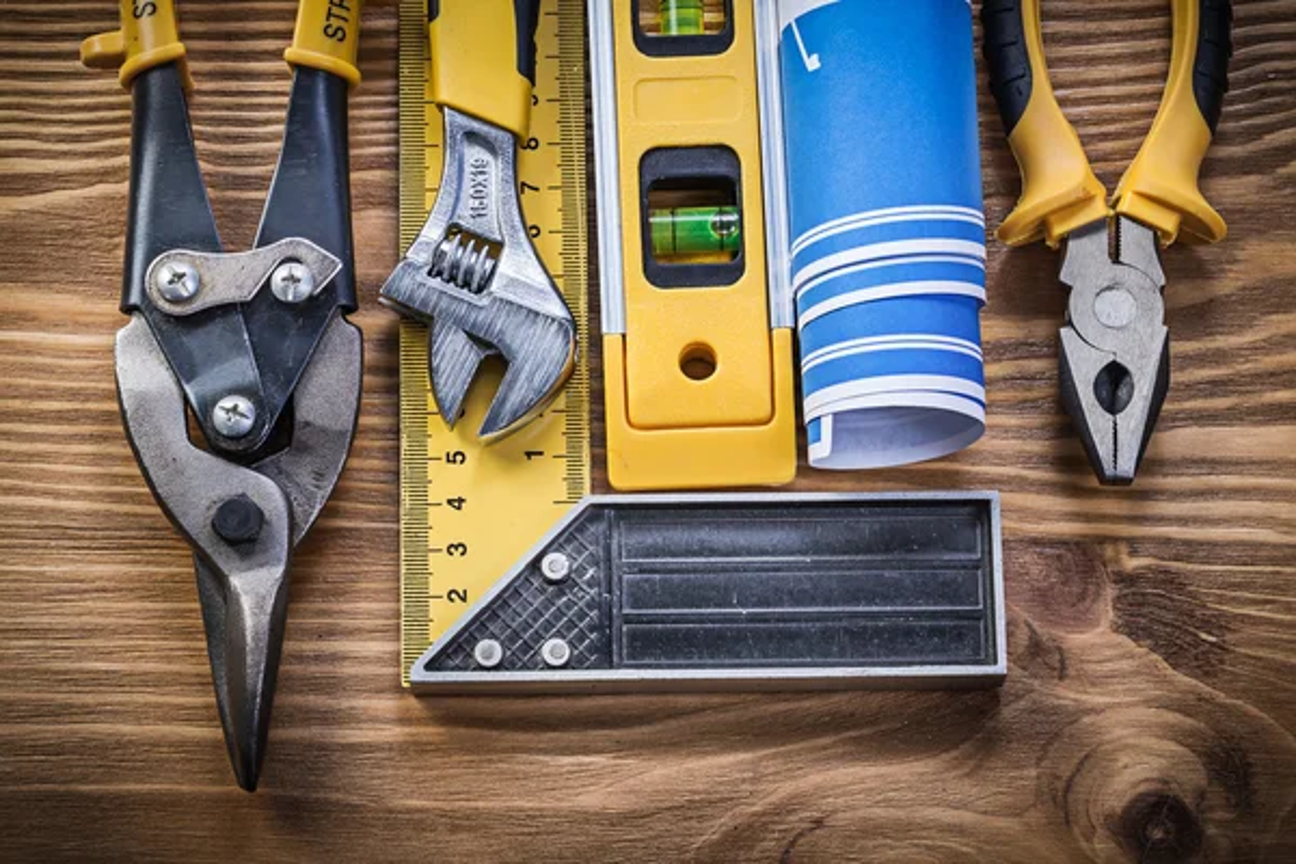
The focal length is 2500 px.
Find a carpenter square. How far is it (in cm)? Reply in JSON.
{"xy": [739, 597], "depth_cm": 54.1}
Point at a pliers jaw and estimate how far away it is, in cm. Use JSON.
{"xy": [1113, 344], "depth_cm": 54.1}
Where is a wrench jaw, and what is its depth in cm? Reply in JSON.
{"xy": [482, 286], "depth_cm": 54.7}
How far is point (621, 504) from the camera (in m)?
0.544
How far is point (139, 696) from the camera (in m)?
0.544
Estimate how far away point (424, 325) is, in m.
0.555
